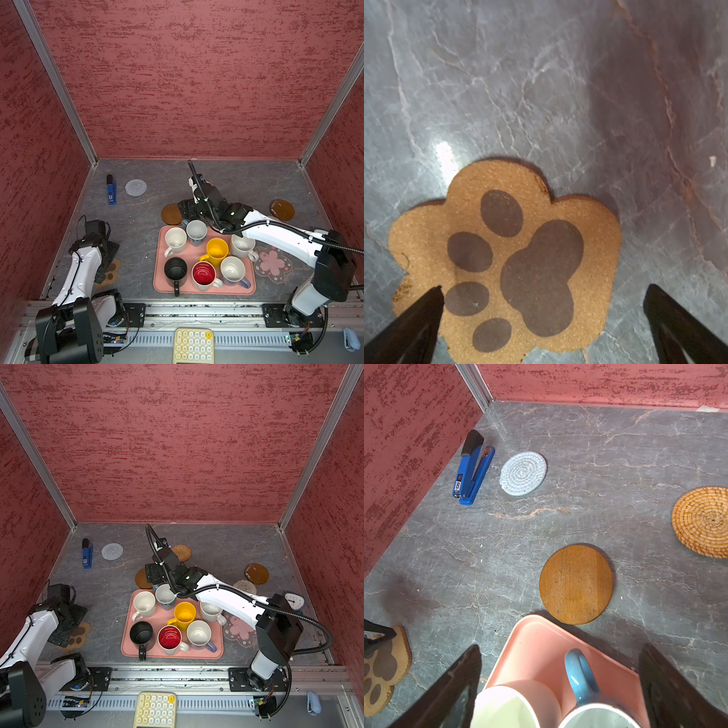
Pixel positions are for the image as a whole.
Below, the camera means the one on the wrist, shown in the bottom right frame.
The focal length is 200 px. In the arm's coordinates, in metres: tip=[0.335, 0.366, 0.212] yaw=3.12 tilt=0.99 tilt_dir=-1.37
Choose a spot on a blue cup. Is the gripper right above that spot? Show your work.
Blue cup: pixel (580, 675)
Spot straight below the gripper: (603, 656)
Error right in the image ≈ -0.011 m
Error up in the image ≈ -0.013 m
Image right, in the arm's axes = (cos(yaw), sin(yaw)) = (cos(3.12), sin(3.12)) = (-1.000, 0.022)
Image up, in the arm's axes = (-sin(yaw), cos(yaw)) = (-0.022, -1.000)
Move = error right * image right + error up * image up = -0.011 * (-1.000, 0.022) + (-0.013) * (-0.022, -1.000) = (0.011, 0.013) m
Target = tip + move = (0.335, 0.366) + (0.011, 0.013) = (0.346, 0.379) m
Length of the move = sqrt(0.011^2 + 0.013^2) = 0.017 m
Lined up (within 0.02 m)? 0.017 < 0.02, so yes
